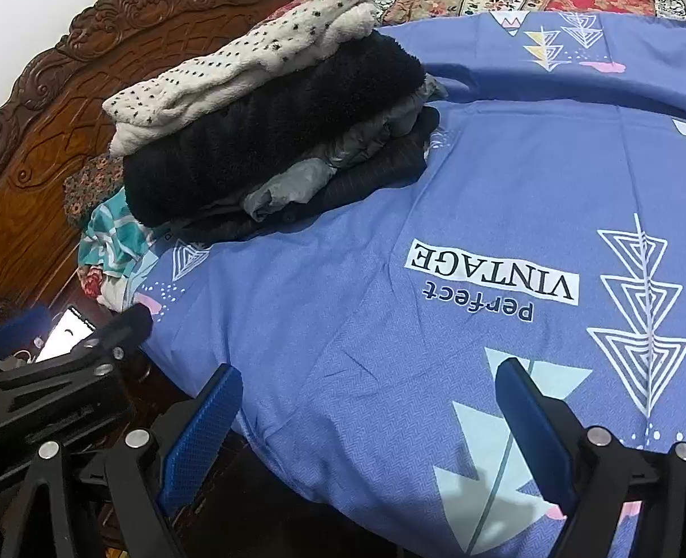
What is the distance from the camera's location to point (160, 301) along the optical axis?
46.5 cm

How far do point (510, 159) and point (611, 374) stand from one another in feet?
1.01

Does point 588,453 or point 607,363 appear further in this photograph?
point 607,363

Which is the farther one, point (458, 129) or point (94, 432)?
point (458, 129)

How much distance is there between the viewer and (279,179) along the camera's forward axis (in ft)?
1.39

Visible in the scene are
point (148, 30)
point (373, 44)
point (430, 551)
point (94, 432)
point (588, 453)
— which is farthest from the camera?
point (148, 30)

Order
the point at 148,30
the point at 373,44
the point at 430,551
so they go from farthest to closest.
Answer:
1. the point at 148,30
2. the point at 373,44
3. the point at 430,551

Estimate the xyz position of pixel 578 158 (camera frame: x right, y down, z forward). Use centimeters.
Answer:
(30.7, -15.8, 35.9)

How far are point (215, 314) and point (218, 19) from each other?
1.07m

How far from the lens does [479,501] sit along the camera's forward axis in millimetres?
183

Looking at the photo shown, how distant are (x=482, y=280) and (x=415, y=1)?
0.71 meters

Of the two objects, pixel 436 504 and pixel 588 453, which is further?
pixel 436 504

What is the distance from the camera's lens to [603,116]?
39.0 cm

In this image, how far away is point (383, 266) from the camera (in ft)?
1.13

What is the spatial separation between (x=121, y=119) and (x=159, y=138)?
0.270 ft

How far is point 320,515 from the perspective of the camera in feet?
0.85

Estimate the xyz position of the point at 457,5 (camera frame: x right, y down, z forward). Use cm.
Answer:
(23.4, -58.9, 54.5)

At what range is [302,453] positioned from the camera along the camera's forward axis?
0.837 ft

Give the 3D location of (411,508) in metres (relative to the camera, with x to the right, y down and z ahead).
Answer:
(0.046, 0.162, 0.203)

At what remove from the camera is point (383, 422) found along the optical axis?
0.24 metres

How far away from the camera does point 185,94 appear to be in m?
0.40

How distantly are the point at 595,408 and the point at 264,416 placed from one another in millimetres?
269

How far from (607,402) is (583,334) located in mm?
63
